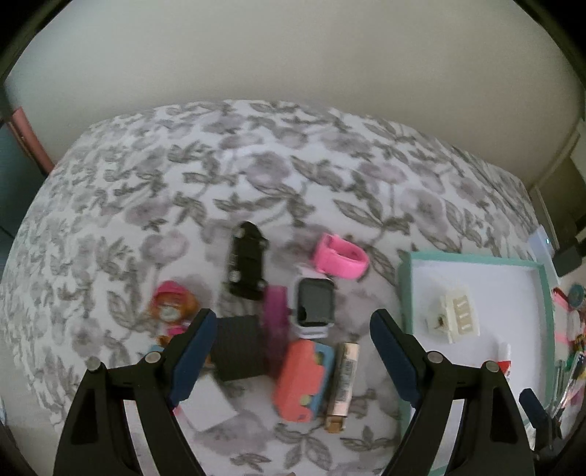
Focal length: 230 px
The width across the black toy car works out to 1.3 inches.
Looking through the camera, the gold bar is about 6.2 inches away.
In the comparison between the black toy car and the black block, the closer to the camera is the black block.
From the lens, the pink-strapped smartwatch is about 6.4 inches away.
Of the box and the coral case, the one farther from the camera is the box.
